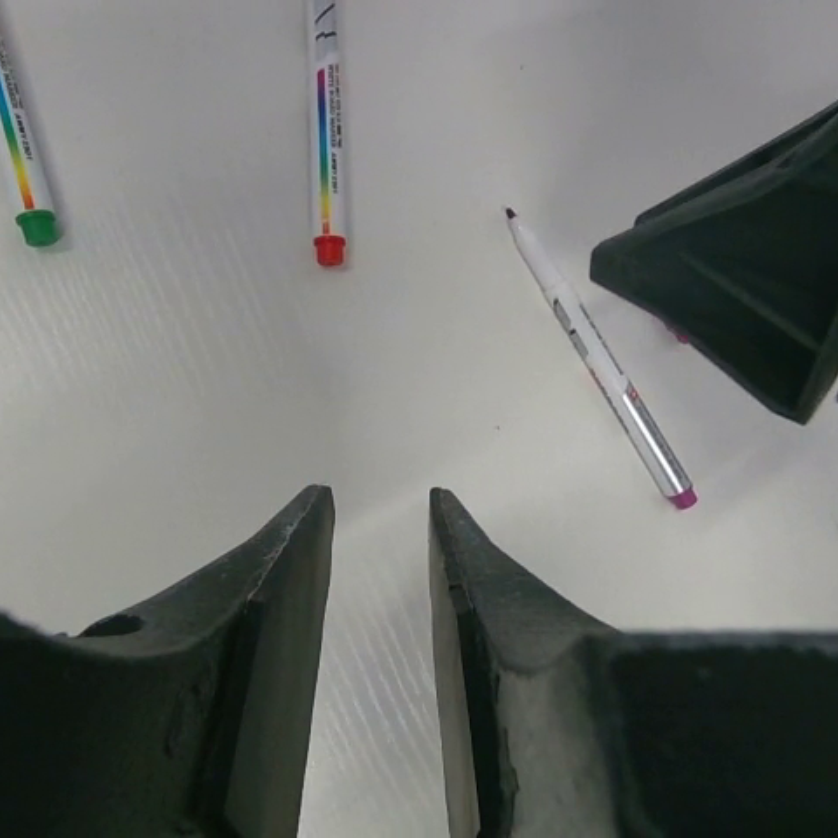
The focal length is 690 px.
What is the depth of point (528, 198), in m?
0.257
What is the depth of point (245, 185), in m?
0.221
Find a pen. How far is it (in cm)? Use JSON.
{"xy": [620, 391], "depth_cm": 26.2}
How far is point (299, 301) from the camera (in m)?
0.225
